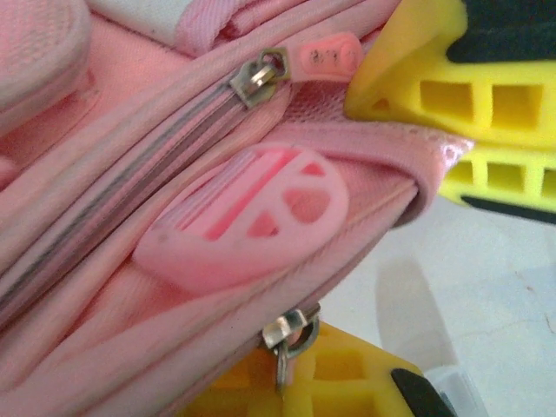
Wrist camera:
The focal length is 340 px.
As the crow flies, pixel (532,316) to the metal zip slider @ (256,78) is 247 mm.
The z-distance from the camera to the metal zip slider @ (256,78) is 88 mm.
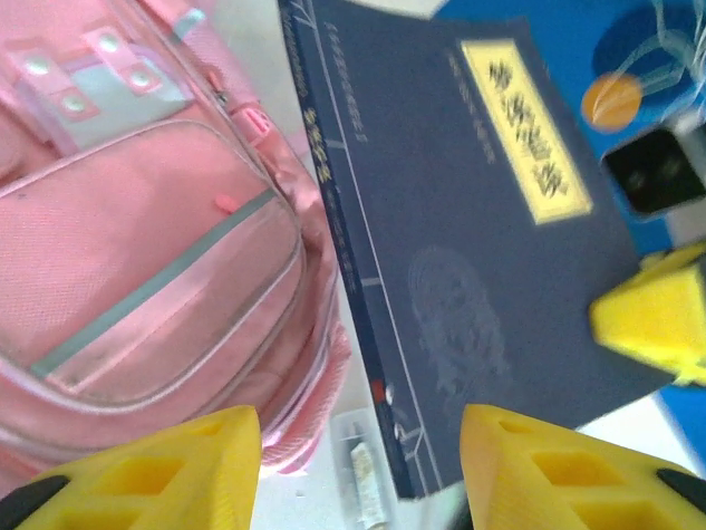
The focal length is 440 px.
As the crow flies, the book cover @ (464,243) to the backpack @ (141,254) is 207 mm.
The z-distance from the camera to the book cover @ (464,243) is 165 mm.
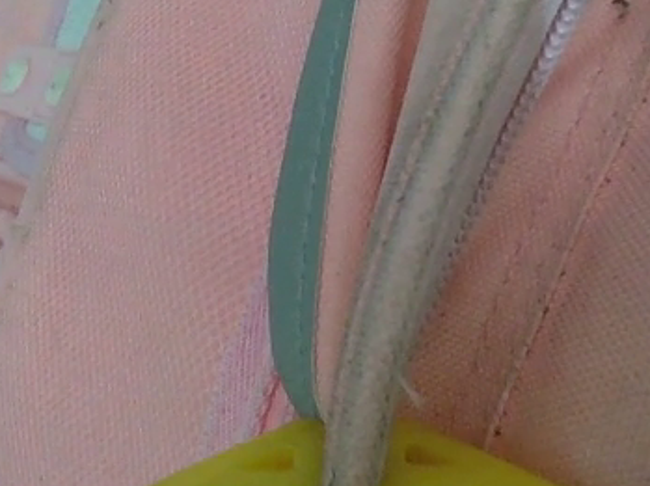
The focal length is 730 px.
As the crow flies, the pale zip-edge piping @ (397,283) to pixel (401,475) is 20 mm.
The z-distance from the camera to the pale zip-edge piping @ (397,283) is 76 mm.
